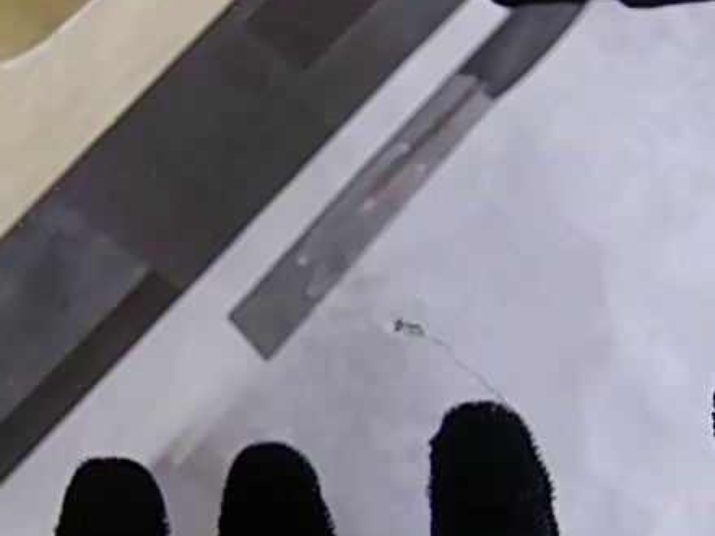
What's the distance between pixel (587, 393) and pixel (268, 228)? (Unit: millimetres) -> 209 mm
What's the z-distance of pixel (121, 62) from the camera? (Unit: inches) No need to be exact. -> 18 in
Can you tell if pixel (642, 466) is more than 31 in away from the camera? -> no
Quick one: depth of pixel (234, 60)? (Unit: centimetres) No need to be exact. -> 54 cm
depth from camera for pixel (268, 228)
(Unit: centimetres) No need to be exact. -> 51 cm
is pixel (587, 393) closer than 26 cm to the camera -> no
